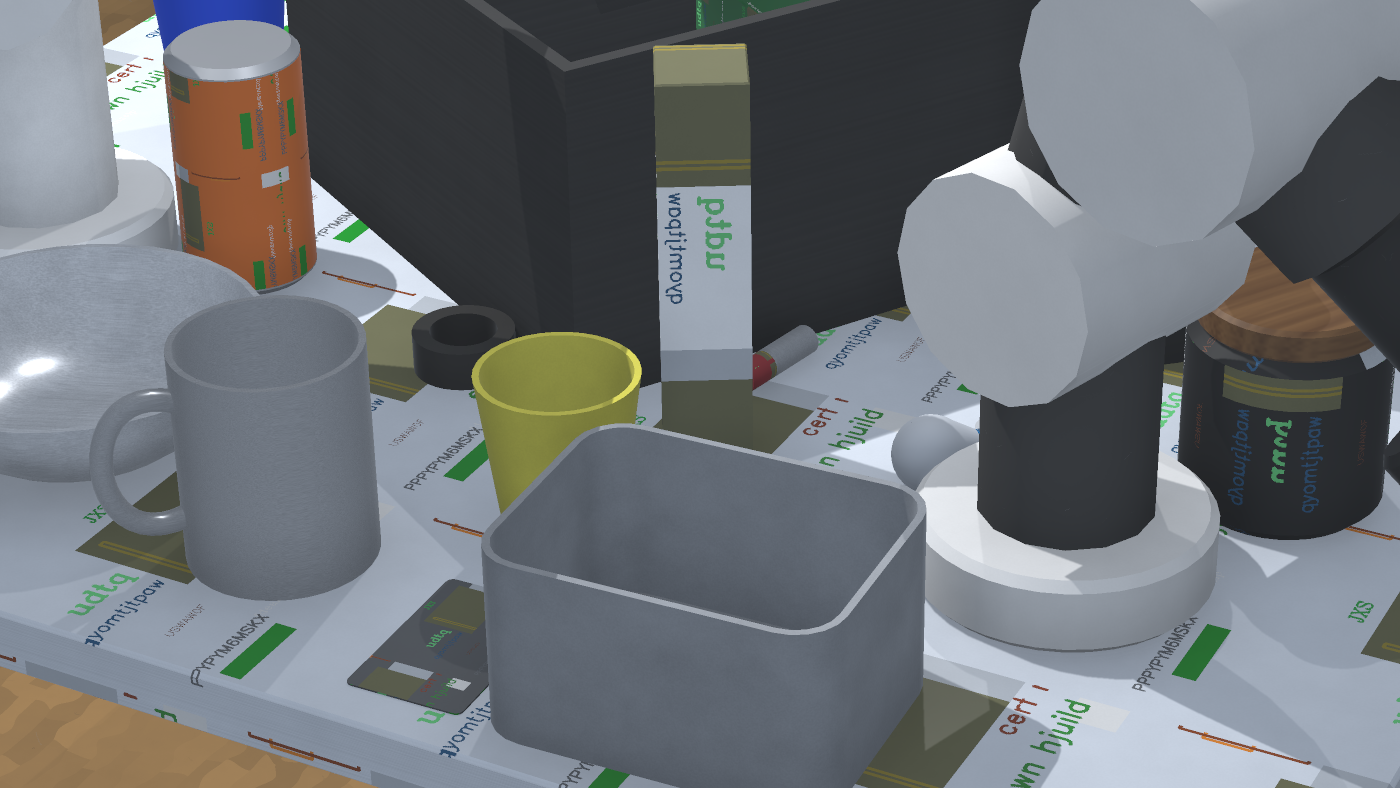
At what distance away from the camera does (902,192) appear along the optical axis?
5.300 ft

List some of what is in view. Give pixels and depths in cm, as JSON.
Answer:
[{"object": "card", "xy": [434, 653], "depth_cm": 139.2}, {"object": "box", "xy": [704, 240], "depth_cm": 145.2}]

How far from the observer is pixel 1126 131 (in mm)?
1121

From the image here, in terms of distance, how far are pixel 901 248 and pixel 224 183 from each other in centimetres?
41.6

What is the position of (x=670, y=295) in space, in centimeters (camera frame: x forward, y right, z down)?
(146.5, -1.3, -4.3)

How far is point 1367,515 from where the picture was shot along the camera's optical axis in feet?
4.800

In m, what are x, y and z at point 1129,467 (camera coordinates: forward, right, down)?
(1.378, 0.175, 0.030)

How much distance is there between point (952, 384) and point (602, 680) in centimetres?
33.9

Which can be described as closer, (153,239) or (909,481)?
(909,481)

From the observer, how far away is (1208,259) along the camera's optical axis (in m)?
1.343

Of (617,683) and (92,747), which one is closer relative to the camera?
(617,683)

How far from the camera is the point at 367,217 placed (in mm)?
1727

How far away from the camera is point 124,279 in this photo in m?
1.600

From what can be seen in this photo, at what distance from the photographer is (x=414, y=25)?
1610mm

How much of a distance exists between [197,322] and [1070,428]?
373mm

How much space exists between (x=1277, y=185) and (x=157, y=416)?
1.823 feet

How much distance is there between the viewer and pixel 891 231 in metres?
1.622

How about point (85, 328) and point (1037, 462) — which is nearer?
point (1037, 462)
